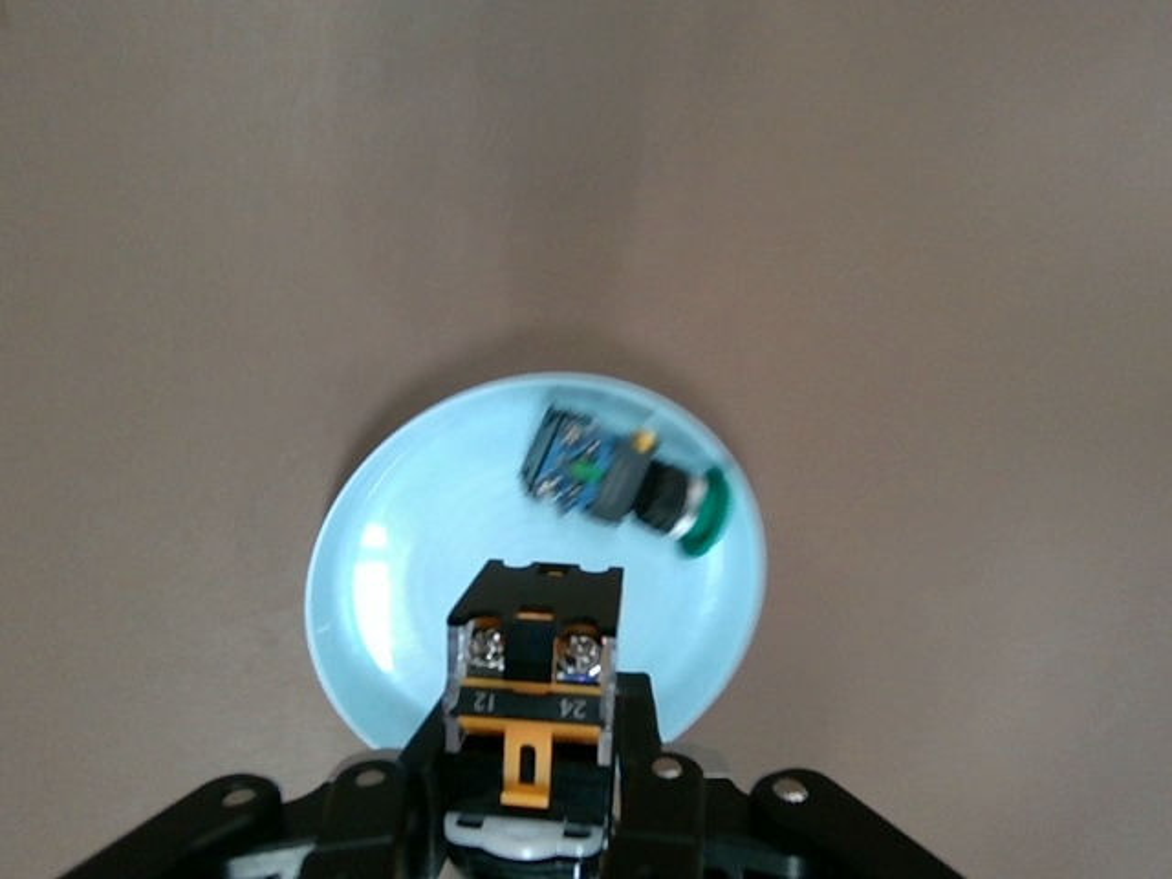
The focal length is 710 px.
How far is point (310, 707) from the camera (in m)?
0.294
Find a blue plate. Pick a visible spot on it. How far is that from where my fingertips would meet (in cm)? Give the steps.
Where the fingertips would meet: at (547, 715), depth ~ 16.4 cm
Blue plate: at (436, 504), depth ~ 28.1 cm
Ahead = object depth - fingertip depth = 28.1 - 16.4 = 11.7 cm
Right of the fingertips ~ -5.1 cm
Down from the fingertips ~ -4.0 cm
Total distance = sqrt(ahead**2 + right**2 + down**2) = sqrt(11.7**2 + (-5.1)**2 + (-4.0)**2) = 13.4 cm
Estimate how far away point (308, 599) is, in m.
0.261
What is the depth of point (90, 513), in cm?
25.5
